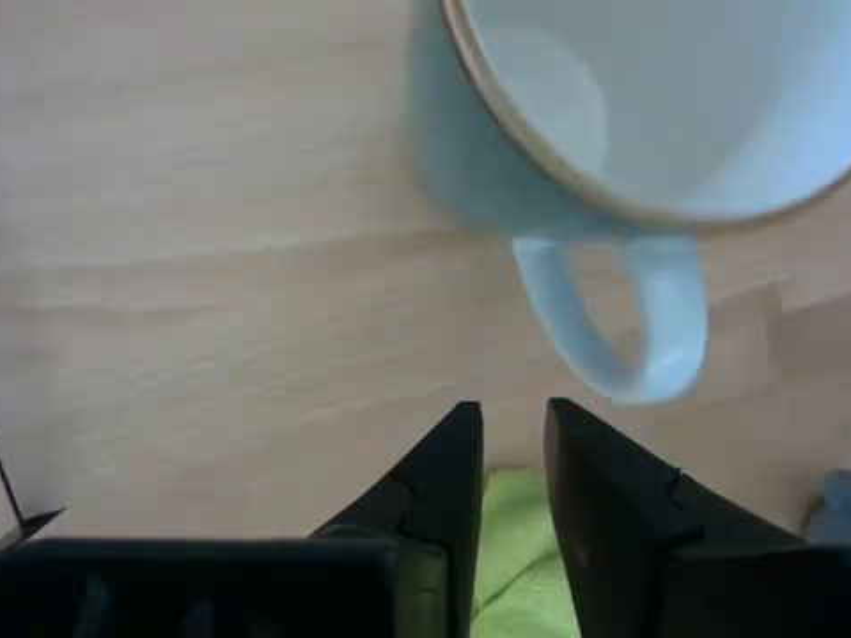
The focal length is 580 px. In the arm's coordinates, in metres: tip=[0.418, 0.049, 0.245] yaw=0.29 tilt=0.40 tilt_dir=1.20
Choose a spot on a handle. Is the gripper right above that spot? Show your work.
Handle: at (672, 335)
Where the gripper would land: (405, 369)
Offset right in the picture ≈ 0.043 m
Offset up in the picture ≈ 0.016 m
Picture right, in the arm's axes = (cos(yaw), sin(yaw)) = (cos(0.29), sin(0.29)) = (0.958, 0.286)
Picture up, in the arm's axes = (-sin(yaw), cos(yaw)) = (-0.286, 0.958)
Move = offset right * picture right + offset up * picture up = 0.043 * (0.958, 0.286) + 0.016 * (-0.286, 0.958) = (0.037, 0.028) m
Target = tip + move = (0.418, 0.049) + (0.037, 0.028) = (0.455, 0.077) m
Length of the move = sqrt(0.037^2 + 0.028^2) = 0.046 m
Lined up (within 0.02 m)? 0.046 >= 0.02, so no
